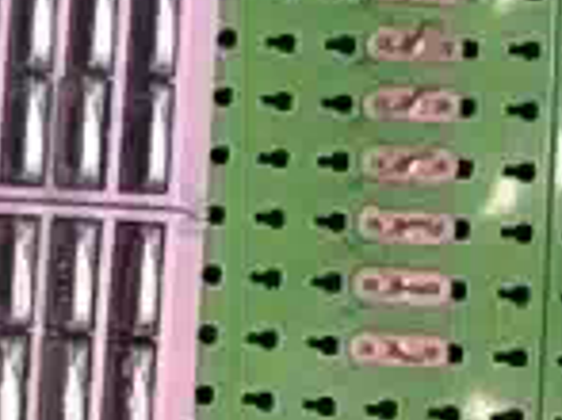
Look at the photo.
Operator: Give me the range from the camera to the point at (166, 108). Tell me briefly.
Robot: Maybe 539 millimetres.
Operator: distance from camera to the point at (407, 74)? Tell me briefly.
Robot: About 692 millimetres from the camera.
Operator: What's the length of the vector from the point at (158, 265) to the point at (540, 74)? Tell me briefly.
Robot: Estimated: 360 millimetres.
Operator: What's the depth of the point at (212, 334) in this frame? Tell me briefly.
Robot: About 699 millimetres from the camera.
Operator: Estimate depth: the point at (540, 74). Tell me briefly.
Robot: Roughly 690 millimetres from the viewpoint.
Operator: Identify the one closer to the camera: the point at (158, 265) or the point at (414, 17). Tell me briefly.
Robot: It's the point at (158, 265).
